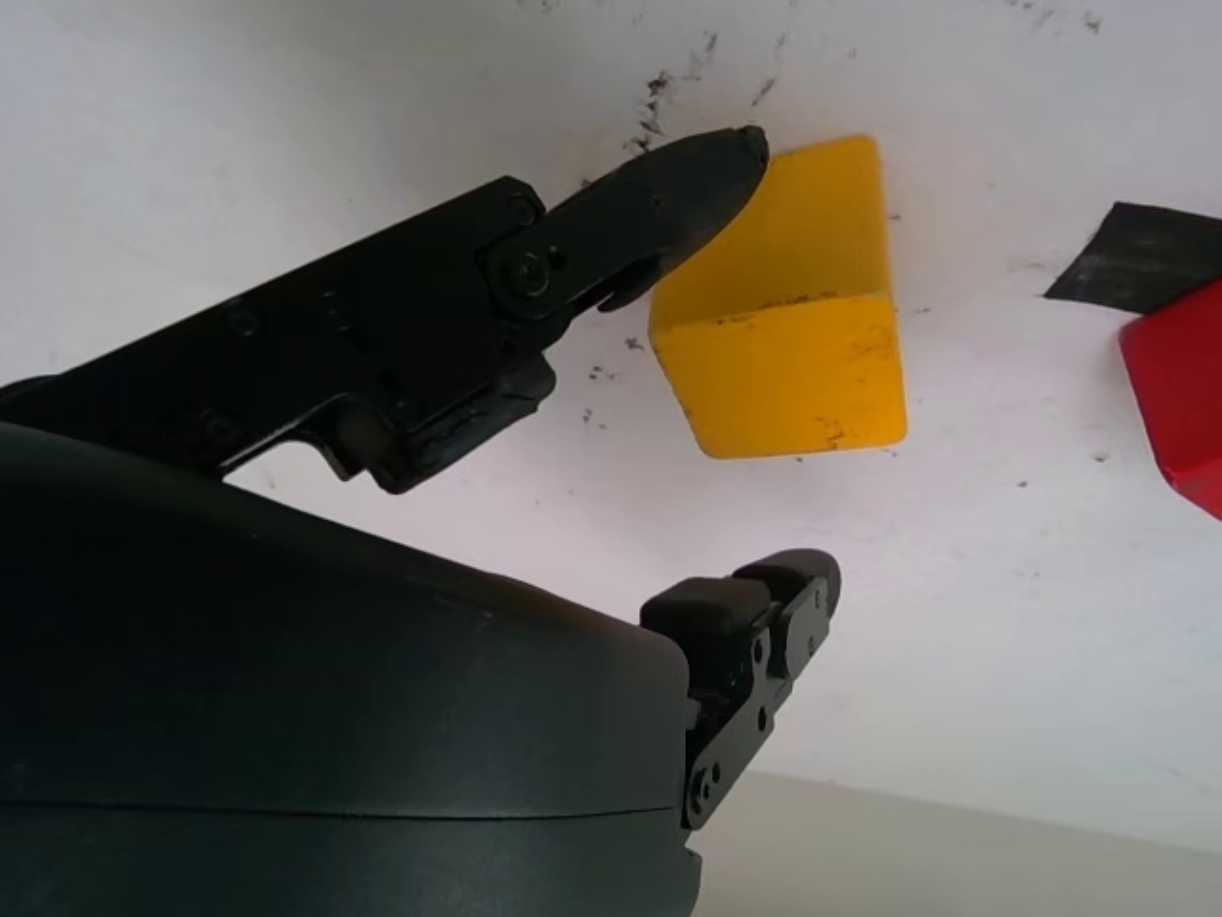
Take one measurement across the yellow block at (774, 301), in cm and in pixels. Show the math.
True size ≈ 4.5 cm
Edges: (650, 314), (891, 289)
Apparent size = √((891 - 650)² + (314 - 289)²) = 242 px
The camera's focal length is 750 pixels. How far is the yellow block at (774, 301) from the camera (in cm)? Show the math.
Distance = focal length · true size / apparent size = 750 · 4.5 / 242 = 13.9 cm
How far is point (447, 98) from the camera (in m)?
0.165
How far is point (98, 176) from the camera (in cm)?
19.8
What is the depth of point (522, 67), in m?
0.157
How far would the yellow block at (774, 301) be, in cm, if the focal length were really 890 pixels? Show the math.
Distance = focal length · true size / apparent size = 890 · 4.5 / 242 = 16.5 cm
